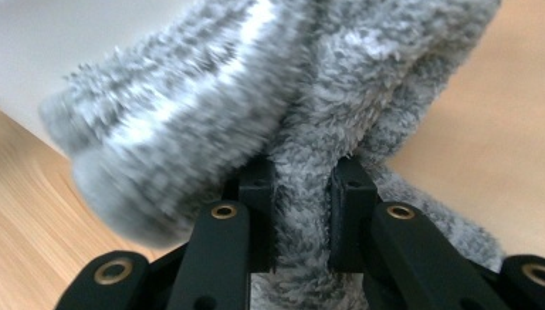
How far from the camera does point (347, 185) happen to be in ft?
0.256

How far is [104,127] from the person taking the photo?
79 mm

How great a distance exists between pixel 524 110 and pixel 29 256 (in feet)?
1.066

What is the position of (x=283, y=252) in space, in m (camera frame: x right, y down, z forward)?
(0.003, 0.026, 0.084)

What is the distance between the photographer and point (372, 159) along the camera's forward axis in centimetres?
11.3

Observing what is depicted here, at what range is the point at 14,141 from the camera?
0.289 m

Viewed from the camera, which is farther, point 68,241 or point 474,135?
point 68,241

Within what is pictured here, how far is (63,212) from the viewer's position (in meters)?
0.218

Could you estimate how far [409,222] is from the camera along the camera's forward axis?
6.8 cm

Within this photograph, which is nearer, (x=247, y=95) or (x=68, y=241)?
(x=247, y=95)

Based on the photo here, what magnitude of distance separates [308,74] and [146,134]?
46 mm

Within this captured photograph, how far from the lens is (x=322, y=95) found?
0.278 feet

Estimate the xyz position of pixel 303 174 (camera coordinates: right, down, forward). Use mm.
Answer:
(8, 5, 87)

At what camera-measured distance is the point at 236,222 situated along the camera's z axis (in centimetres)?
6.9

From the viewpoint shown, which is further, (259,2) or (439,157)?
(439,157)

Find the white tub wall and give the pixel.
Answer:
(48,37)

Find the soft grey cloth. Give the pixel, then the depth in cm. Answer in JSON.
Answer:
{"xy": [304, 114], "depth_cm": 8.7}

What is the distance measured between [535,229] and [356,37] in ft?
0.441
